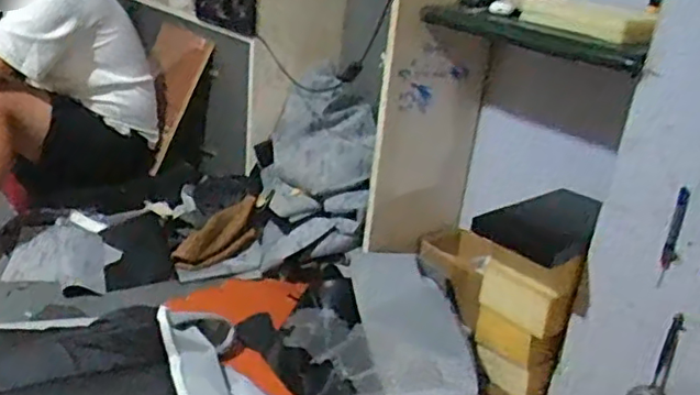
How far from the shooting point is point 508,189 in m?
1.58

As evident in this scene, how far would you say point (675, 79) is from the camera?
1105 mm

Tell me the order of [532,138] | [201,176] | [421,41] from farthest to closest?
1. [201,176]
2. [532,138]
3. [421,41]

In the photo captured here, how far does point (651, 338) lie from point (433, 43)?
0.69 m

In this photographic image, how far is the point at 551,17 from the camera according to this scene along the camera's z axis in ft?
4.11

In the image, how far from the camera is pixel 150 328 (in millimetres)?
1153

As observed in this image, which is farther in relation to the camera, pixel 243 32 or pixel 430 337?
pixel 243 32

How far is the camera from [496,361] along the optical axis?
132.0cm

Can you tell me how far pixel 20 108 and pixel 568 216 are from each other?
1169 millimetres

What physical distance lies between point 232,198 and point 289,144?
210mm

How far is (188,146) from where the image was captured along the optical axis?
184.0 cm

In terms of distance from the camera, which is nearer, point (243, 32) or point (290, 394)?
point (290, 394)

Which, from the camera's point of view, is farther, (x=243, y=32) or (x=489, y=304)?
(x=243, y=32)

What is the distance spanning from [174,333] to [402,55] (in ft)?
2.32

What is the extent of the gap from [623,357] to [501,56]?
66.6 cm

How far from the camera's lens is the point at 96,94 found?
1.62 m

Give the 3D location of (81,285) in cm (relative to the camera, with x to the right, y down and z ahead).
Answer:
(-58.0, 19.0, 140.6)

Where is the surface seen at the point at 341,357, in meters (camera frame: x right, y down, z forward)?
(-0.017, 0.300, 1.256)

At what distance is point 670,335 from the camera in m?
1.12

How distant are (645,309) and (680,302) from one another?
2.29 inches

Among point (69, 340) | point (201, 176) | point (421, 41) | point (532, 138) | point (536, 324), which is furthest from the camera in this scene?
point (201, 176)

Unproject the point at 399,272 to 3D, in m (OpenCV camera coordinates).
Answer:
(0.100, 0.154, 1.380)

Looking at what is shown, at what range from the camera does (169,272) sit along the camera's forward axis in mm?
1526
